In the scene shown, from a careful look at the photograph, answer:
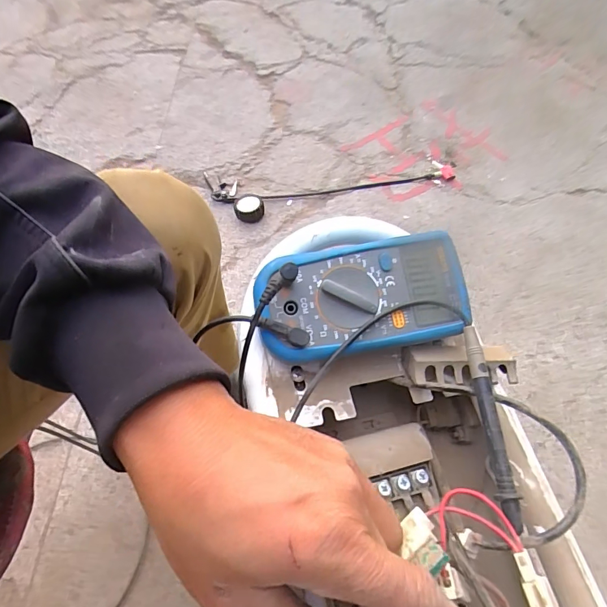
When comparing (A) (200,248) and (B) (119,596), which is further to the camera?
(B) (119,596)

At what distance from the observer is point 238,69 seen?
137.0 cm

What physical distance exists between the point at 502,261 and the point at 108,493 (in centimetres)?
90.7

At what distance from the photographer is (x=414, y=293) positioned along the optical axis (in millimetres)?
267

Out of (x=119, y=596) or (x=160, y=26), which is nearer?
(x=119, y=596)

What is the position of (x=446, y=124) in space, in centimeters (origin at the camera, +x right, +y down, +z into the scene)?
(40.2, -50.6, 115.7)

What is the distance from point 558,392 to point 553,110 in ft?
2.892

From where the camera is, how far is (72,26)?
5.020 feet

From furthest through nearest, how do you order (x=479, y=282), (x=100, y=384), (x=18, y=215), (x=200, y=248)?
(x=479, y=282) > (x=200, y=248) > (x=18, y=215) > (x=100, y=384)

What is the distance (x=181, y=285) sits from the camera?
33.0cm

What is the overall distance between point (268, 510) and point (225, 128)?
1.216m

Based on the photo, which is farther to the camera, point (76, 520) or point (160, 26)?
point (160, 26)

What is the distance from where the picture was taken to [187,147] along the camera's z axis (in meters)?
1.188

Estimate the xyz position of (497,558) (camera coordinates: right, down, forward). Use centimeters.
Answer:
(12.6, 16.7, 26.8)

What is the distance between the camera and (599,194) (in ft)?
3.322

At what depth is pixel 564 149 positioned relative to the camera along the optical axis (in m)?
1.107

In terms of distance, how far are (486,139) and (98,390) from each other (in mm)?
1260

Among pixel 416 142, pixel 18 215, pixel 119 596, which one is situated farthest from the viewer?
pixel 416 142

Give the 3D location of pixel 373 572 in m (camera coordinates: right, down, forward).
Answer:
(0.026, 0.100, 0.153)

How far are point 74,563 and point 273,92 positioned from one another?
127.4 centimetres

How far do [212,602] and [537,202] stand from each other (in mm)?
1112

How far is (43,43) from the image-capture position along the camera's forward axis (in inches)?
60.51

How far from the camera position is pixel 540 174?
1.048 m
